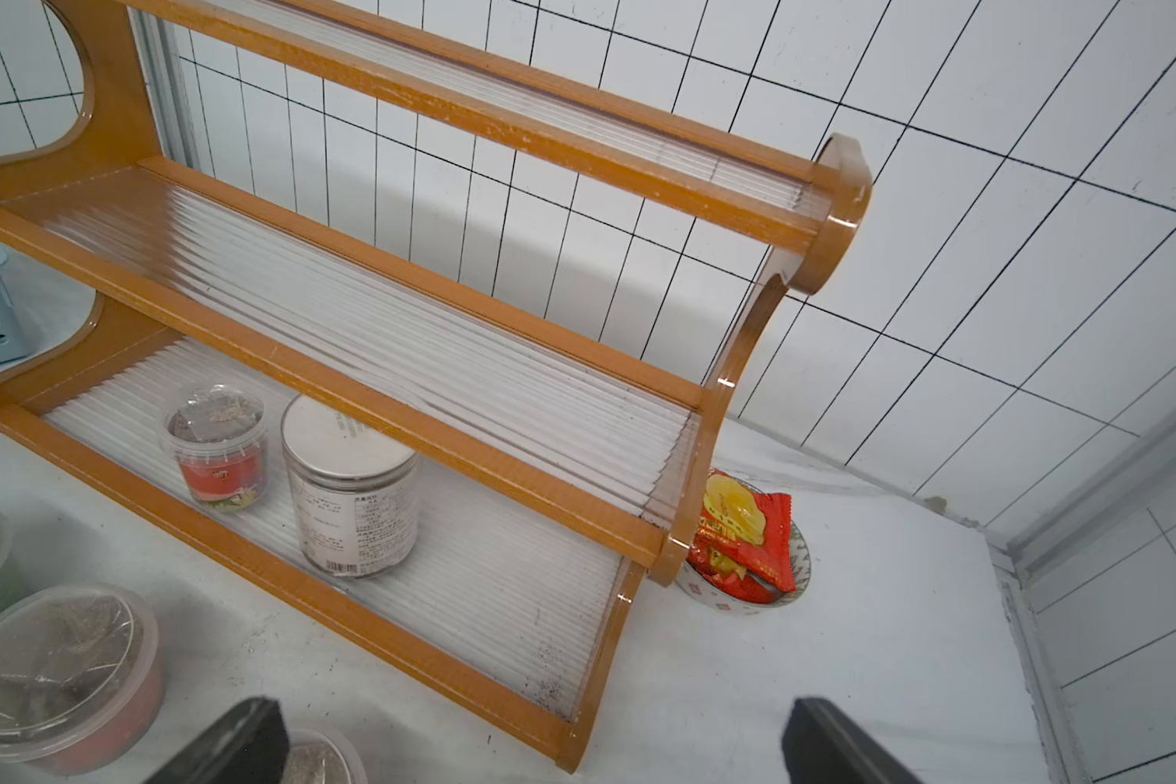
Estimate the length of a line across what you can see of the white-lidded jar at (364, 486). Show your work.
Physical span ≈ 7.4 cm
Opposite edges: (290, 486), (417, 486)
Span in the image = 417 − 290 = 127 px
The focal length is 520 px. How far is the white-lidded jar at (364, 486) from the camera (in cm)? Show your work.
Depth = focal length × physical span ÷ span in the image = 520 × 7.4 ÷ 127 = 30.3 cm
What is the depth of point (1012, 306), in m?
0.459
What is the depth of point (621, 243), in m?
0.601
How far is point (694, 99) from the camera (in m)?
0.504
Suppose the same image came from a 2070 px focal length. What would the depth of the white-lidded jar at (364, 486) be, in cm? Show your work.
Depth = focal length × physical span ÷ span in the image = 2070 × 7.4 ÷ 127 = 120.6 cm
